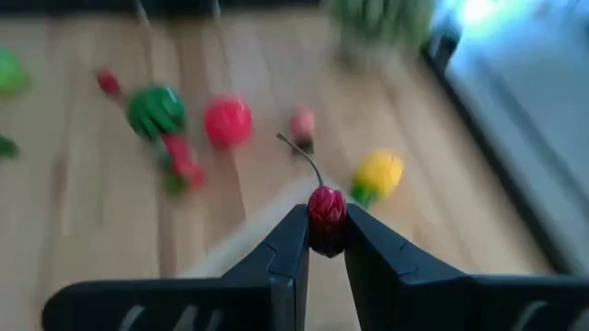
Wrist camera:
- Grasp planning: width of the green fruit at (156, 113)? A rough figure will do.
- The true width of the green fruit at (156, 113) is 2 inches.
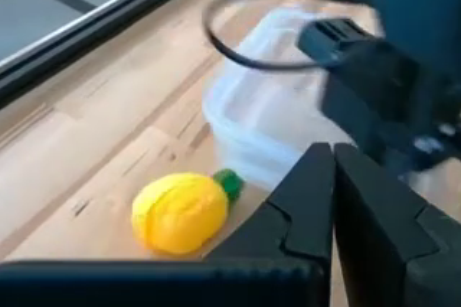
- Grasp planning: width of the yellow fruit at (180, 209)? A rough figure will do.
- The true width of the yellow fruit at (180, 209) is 2 inches.
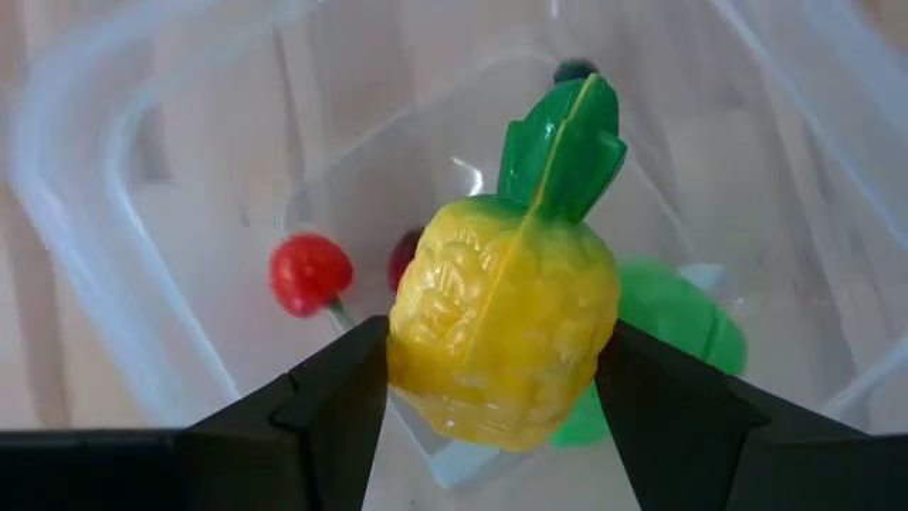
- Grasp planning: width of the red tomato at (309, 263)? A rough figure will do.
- The true width of the red tomato at (309, 263) is 1 inch.
